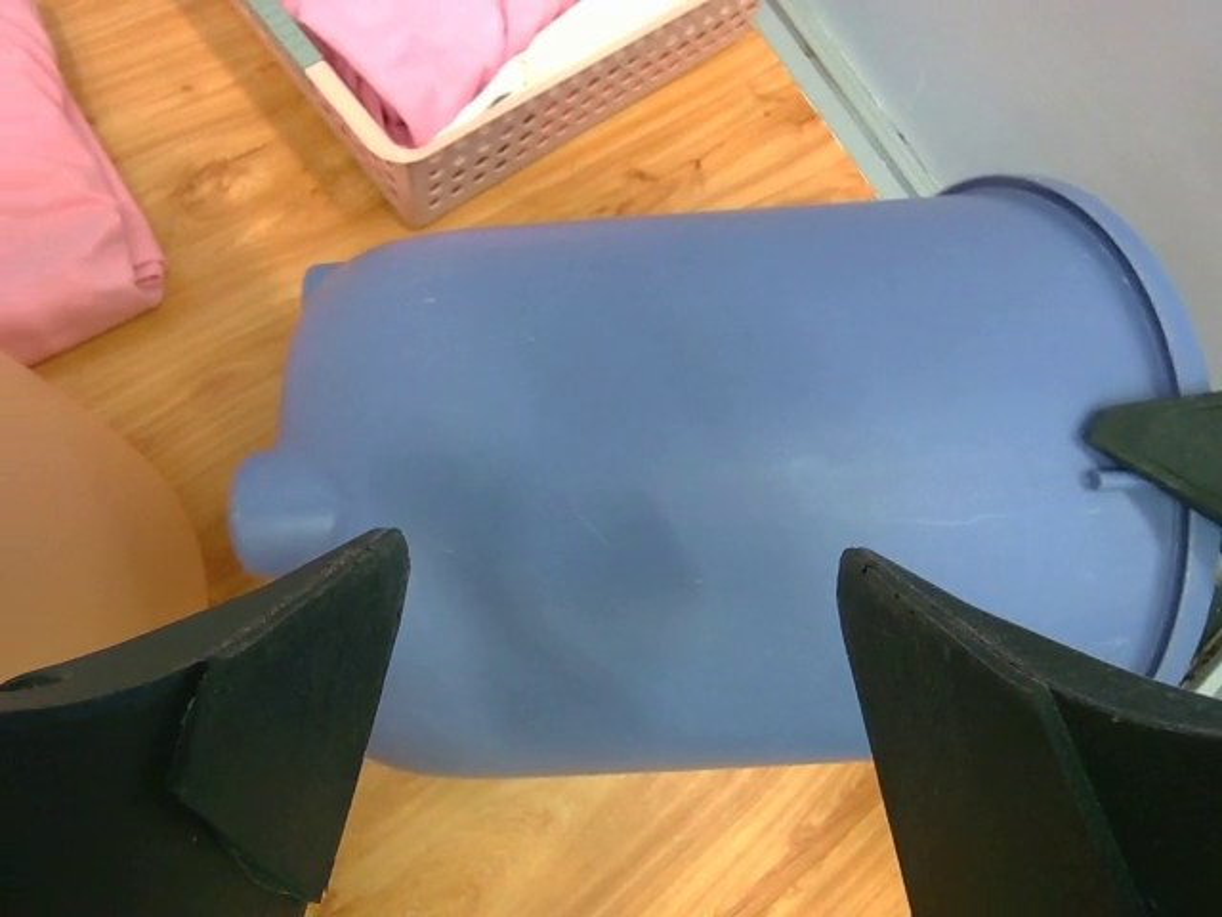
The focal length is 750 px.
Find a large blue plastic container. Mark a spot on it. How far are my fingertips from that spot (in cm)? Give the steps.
Where the fingertips would meet: at (619, 558), depth ≈ 14.9 cm
Large blue plastic container: at (631, 430), depth ≈ 20.2 cm
Ahead = object depth − fingertip depth = 20.2 − 14.9 = 5.3 cm
Right of the fingertips ≈ 0.3 cm
Down from the fingertips ≈ -2.8 cm
Distance = √(ahead² + right² + down²) = √(5.3² + 0.3² + (-2.8)²) = 6.0 cm
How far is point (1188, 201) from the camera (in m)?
0.435
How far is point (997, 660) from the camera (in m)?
0.087
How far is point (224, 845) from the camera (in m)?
0.084
